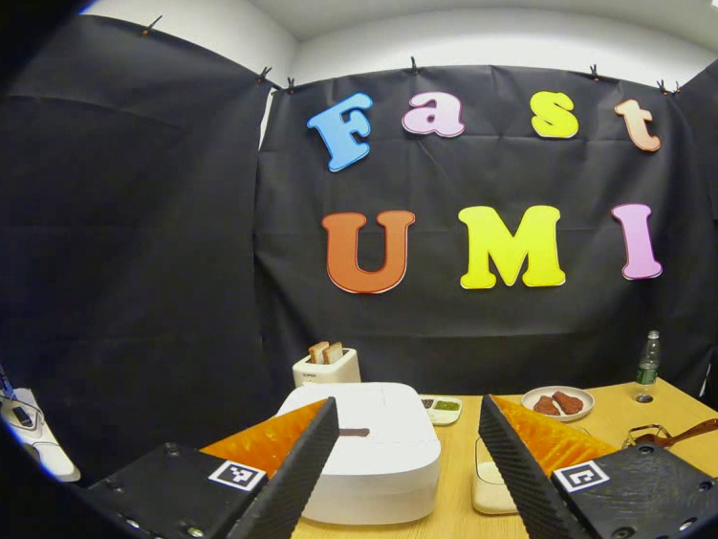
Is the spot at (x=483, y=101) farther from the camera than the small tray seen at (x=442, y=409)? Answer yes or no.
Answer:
Yes.
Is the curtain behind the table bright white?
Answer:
No, the curtain is black.
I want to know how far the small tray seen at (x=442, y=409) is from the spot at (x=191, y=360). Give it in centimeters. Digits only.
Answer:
72.6
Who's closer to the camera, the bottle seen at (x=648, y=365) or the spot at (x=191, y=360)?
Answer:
bottle seen at (x=648, y=365)
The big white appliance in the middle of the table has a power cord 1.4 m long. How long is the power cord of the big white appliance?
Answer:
1.4 m
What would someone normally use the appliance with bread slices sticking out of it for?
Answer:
It is normally used for browning slices of bread.
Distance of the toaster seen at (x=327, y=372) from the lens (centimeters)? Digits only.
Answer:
64.6
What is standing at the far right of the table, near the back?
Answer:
It is a clear bottle with a green label.
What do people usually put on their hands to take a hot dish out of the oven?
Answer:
Oven mitts
